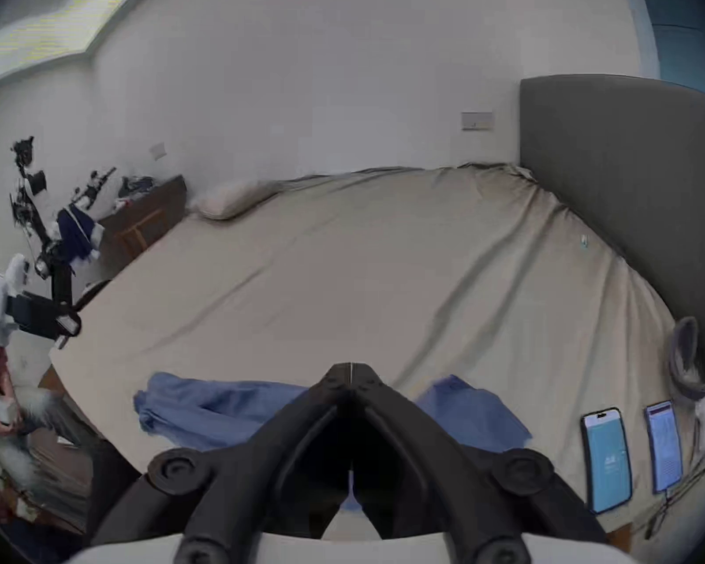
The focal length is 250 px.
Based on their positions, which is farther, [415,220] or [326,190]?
[326,190]

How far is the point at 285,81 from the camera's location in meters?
1.045

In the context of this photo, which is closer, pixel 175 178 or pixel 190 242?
pixel 190 242

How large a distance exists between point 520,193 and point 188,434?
4.022 feet

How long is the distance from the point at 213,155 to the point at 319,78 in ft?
2.889

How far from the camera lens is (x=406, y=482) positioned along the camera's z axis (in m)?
0.055

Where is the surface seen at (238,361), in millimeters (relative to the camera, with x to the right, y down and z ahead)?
(-214, 153, 432)

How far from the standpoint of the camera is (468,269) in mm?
533

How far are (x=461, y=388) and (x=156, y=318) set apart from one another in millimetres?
752

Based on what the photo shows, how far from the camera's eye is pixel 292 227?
0.868m

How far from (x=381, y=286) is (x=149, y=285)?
0.832 metres

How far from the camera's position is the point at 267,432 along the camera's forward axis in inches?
2.55

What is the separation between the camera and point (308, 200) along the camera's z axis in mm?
1077

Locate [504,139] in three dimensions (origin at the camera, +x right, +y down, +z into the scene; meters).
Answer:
(0.830, -0.756, 1.051)

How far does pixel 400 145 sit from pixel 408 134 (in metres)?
0.078

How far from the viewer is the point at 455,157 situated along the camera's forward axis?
1.185 metres

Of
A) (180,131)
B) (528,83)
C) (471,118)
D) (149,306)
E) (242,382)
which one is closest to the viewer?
(242,382)

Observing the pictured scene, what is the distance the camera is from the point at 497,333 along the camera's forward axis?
0.389 meters

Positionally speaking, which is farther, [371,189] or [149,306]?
[371,189]

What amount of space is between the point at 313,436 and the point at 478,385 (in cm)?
34.4

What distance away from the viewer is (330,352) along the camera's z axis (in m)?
0.424

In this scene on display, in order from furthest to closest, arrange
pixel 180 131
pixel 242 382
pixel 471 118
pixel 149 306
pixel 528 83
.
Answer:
pixel 180 131 > pixel 471 118 > pixel 528 83 > pixel 149 306 > pixel 242 382

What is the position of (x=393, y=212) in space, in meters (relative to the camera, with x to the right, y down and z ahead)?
(0.141, -0.237, 0.829)
